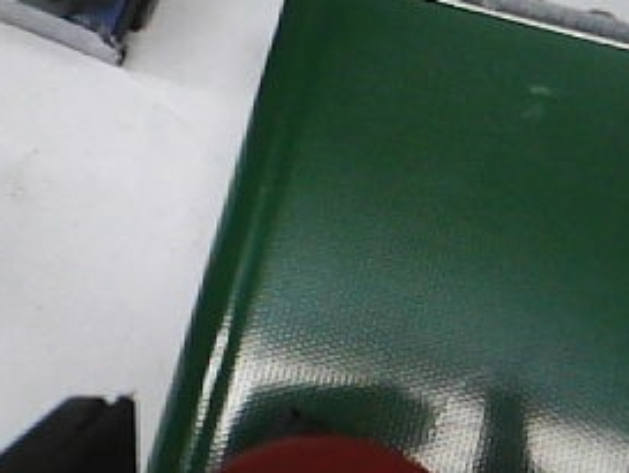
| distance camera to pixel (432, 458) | 0.188 meters |
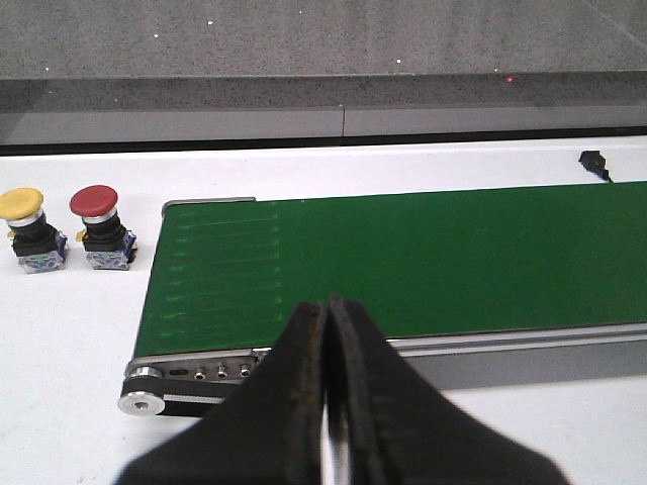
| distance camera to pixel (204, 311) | 0.345 meters |
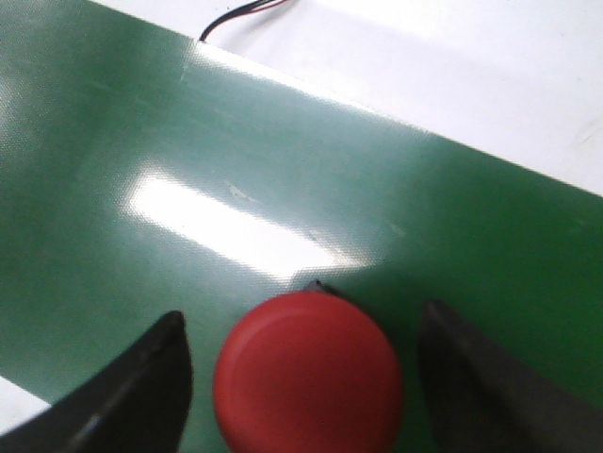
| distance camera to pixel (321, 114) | 0.180 meters |
